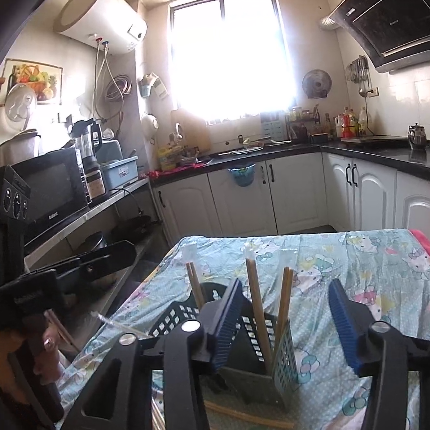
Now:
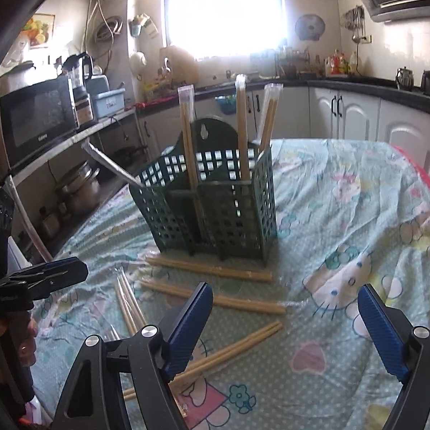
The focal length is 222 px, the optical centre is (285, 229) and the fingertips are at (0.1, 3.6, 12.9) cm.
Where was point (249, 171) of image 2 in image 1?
[268, 347]
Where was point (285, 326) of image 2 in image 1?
out of view
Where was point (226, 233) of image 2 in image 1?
[249, 391]
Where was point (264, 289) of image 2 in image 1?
out of view
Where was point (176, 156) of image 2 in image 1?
[191, 307]
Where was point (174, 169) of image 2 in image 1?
[190, 316]
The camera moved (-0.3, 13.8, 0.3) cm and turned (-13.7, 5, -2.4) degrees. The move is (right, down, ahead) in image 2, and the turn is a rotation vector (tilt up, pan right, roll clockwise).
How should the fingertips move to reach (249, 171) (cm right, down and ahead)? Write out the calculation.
Match in image 1: (268, 347)
Lens distortion: too large to triangulate
Estimated depth ≈ 25.8 cm
Right of the camera ≈ -4.4 cm
Down from the camera ≈ -6.9 cm
From the fingertips = (right, down, depth) − fingertips = (-4.4, -6.9, 25.8) − (0.1, 3.6, 12.9) = (-4.5, -10.5, 12.9) cm
Between the fingers? no
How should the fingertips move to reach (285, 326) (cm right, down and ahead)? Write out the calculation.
Match in image 1: out of view, so can't triangulate
Estimated depth ≈ 20.0 cm
Right of the camera ≈ 0.0 cm
Down from the camera ≈ 9.3 cm
From the fingertips = (right, down, depth) − fingertips = (0.0, 9.3, 20.0) − (0.1, 3.6, 12.9) = (-0.1, 5.7, 7.1) cm
Between the fingers? no
